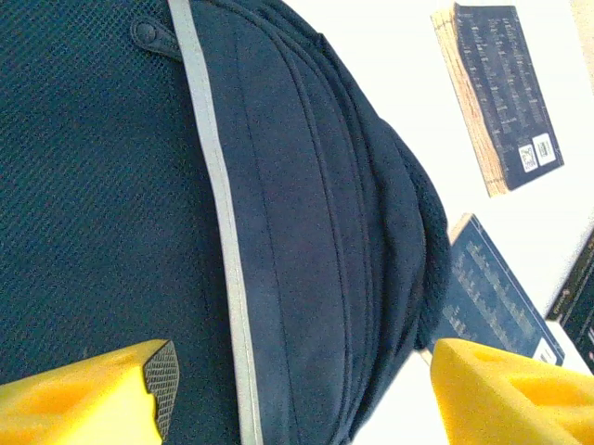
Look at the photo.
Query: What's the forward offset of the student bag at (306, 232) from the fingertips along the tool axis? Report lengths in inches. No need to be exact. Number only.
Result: 3
